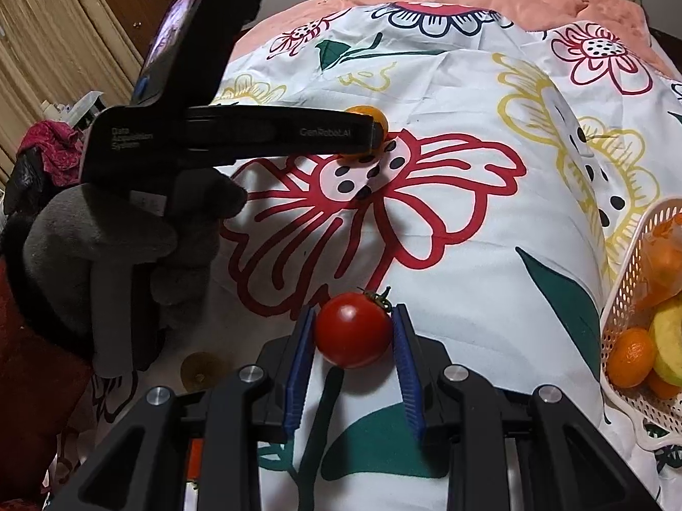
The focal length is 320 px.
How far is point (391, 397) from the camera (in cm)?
10.9
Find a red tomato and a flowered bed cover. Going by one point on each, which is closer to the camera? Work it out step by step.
Red tomato: at (354, 331), depth ≈ 10.6 cm
Flowered bed cover: at (528, 151), depth ≈ 17.4 cm
Comparison: 10.6 < 17.4
Closer: red tomato
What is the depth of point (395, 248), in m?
0.16
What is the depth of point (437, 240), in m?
0.15
